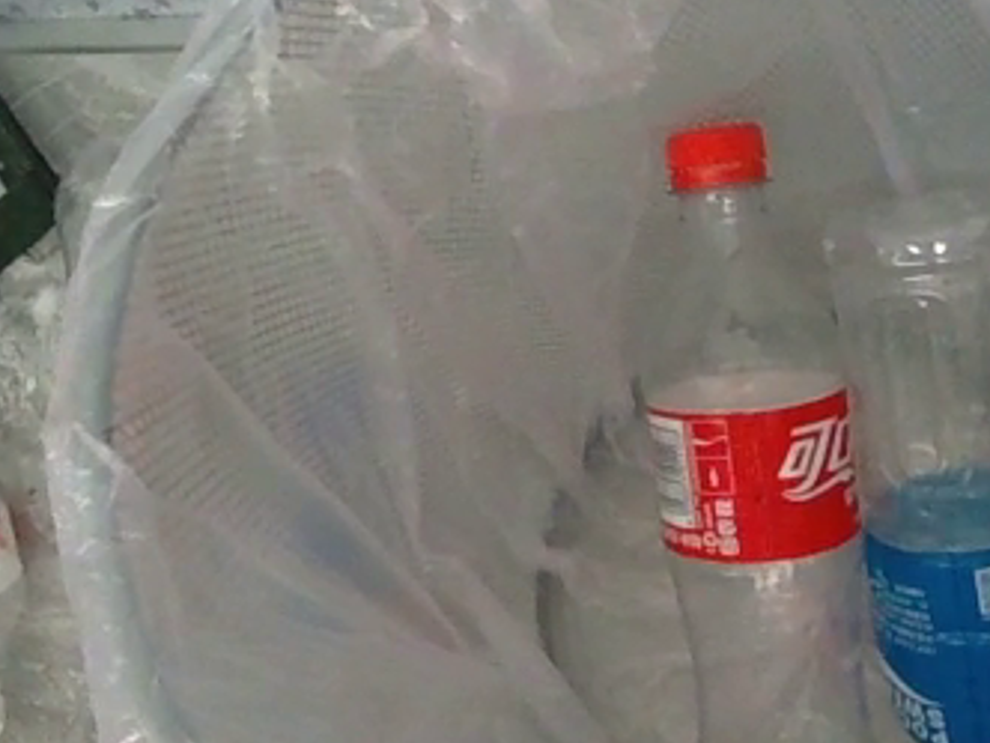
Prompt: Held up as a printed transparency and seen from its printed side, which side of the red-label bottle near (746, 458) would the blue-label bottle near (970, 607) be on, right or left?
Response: right

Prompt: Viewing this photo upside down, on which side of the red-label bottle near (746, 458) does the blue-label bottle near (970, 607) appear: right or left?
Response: left

